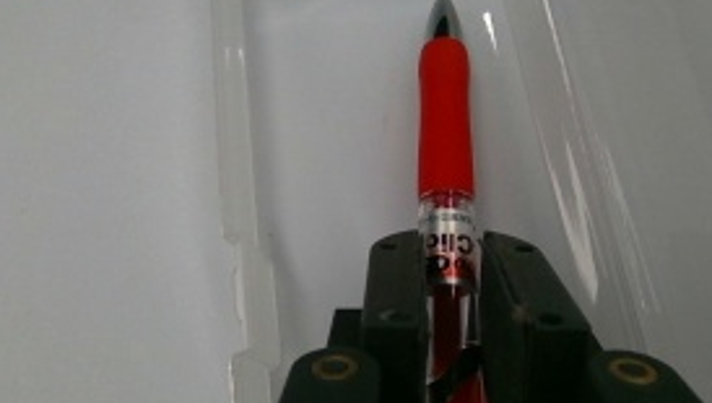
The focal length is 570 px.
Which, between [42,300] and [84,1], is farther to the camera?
[84,1]

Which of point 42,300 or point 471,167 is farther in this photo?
point 42,300

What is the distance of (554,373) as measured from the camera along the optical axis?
7.0 cm

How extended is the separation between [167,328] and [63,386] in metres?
0.024

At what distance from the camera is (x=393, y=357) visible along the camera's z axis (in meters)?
0.073

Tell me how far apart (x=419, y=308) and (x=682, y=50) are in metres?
0.108

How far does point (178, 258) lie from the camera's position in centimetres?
12.7

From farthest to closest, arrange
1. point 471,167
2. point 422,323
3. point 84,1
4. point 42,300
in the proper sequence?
point 84,1 > point 42,300 > point 471,167 > point 422,323

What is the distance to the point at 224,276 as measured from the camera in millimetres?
125

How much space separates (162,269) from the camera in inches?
4.96

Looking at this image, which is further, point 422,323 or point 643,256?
point 643,256

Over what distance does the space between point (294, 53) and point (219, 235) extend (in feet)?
0.162

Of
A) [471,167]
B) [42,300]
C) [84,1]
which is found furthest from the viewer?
[84,1]

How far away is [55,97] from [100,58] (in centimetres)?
1.4

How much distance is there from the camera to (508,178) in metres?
0.128

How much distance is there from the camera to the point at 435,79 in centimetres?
10.9

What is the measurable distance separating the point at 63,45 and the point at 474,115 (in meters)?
0.104

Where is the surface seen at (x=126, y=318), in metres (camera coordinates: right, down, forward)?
(-0.049, 0.025, 0.123)

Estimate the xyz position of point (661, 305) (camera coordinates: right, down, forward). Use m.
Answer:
(0.066, 0.022, 0.116)

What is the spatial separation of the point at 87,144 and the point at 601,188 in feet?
0.396

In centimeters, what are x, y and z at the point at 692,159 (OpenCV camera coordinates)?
(7.9, -1.0, 12.7)

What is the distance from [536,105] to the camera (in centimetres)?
13.4

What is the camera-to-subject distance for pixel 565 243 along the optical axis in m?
0.122
